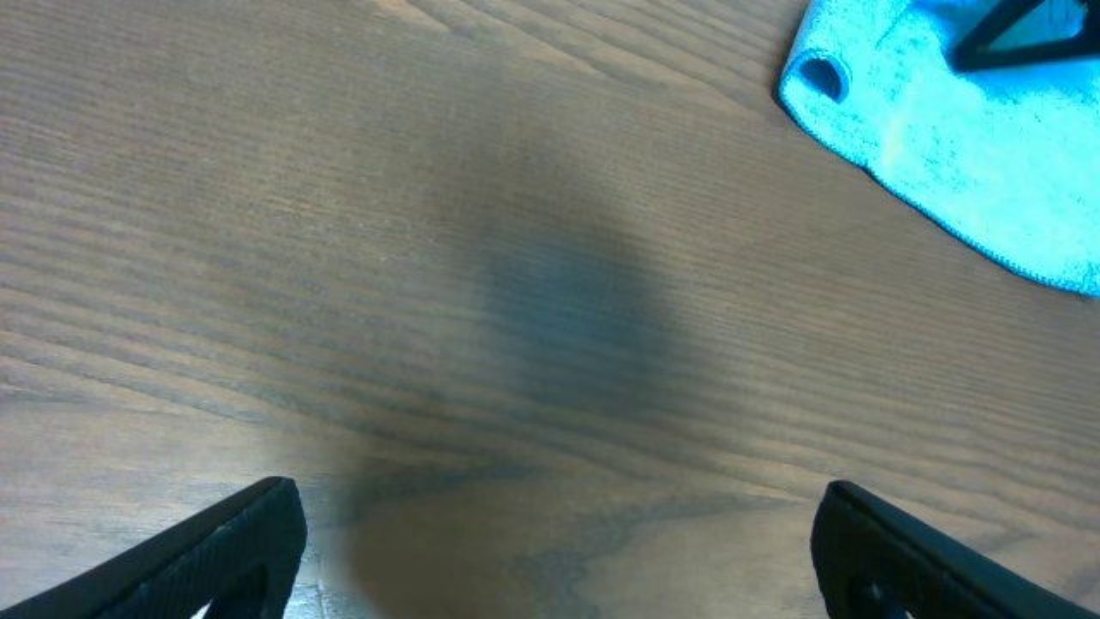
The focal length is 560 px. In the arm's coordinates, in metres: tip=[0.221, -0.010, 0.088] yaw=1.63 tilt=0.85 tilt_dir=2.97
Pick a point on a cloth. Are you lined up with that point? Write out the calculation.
Cloth: at (975, 143)
Where the gripper would land if lowered straight down: (472, 514)
Gap right in the image ≈ 0.265 m
Gap up in the image ≈ 0.195 m
Image right, in the arm's axes = (cos(yaw), sin(yaw)) = (cos(1.63), sin(1.63)) = (-0.059, 0.998)
Image up, in the arm's axes = (-sin(yaw), cos(yaw)) = (-0.998, -0.059)
Move = gap right × image right + gap up × image up = 0.265 × (-0.059, 0.998) + 0.195 × (-0.998, -0.059) = (-0.210, 0.253) m
Goal = tip + move = (0.221, -0.010) + (-0.210, 0.253) = (0.011, 0.243) m
Length of the move = √((-0.210)² + 0.253²) = 0.329 m
Lined up (within 0.02 m)? 0.329 ≥ 0.02, so no
